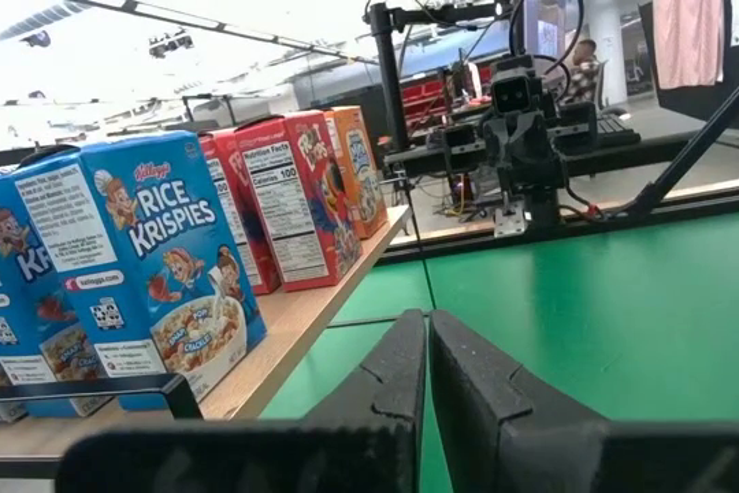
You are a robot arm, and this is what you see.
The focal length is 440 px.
<question>Any idea how far the blue carton seen at (127, 212) is from the red cereal box seen at (286, 149), in centimeters?</question>
<answer>12.4 cm.</answer>
<question>Work out how long the blue carton seen at (127, 212) is. (in centimeters)</question>
<answer>11.8 cm.</answer>
<question>What is the length of the red cereal box seen at (286, 149) at its widest or tallest, whichever is longer, in centimeters?</question>
<answer>11.7 cm.</answer>
<question>Say the depth of the orange box seen at (368, 212). (in centimeters)</question>
<answer>43.0 cm.</answer>
<question>Depth comparison between the red cereal box seen at (286, 149) and the blue carton seen at (127, 212): which is farther?</question>
<answer>The red cereal box.</answer>
